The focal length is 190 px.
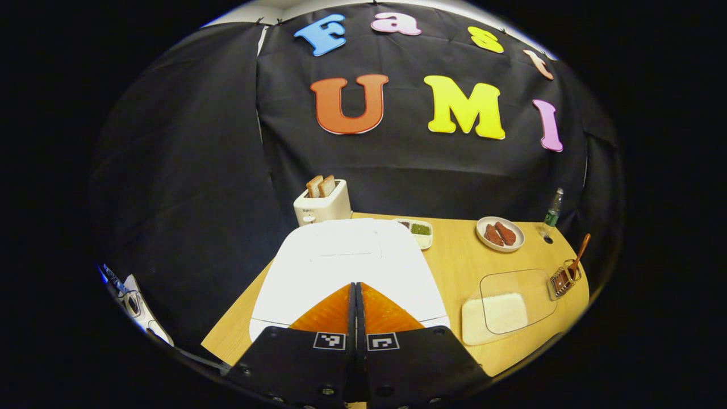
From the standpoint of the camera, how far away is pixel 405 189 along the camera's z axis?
0.70 m

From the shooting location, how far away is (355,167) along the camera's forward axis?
0.69 metres

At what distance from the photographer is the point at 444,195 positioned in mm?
683

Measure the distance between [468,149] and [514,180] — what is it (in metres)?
0.28

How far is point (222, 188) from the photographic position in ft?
1.79

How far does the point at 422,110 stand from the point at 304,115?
0.47m

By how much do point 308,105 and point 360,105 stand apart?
8.59 inches

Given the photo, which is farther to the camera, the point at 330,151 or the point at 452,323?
the point at 330,151

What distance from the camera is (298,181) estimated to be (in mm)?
775

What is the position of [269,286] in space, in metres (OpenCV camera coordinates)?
(-0.113, 0.107, 0.179)

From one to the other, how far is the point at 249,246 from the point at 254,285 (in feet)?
1.35

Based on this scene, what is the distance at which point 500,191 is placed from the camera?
612mm

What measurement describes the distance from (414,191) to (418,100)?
41.4 cm

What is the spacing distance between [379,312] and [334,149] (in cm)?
67.9

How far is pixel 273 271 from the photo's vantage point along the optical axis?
0.20m

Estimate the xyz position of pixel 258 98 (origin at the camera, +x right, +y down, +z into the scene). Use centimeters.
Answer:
(-46.7, -55.3, 56.5)

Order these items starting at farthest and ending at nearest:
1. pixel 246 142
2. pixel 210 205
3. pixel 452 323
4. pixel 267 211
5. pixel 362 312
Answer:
pixel 267 211
pixel 246 142
pixel 210 205
pixel 452 323
pixel 362 312

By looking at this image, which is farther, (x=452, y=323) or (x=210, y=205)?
(x=210, y=205)

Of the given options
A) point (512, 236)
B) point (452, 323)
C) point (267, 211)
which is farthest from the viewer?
point (267, 211)

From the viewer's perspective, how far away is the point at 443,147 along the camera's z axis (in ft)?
1.98

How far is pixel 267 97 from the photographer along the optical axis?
0.57 meters

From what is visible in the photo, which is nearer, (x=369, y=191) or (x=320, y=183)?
(x=320, y=183)

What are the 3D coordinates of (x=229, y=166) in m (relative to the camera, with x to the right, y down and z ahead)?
(-0.521, -0.184, 0.549)
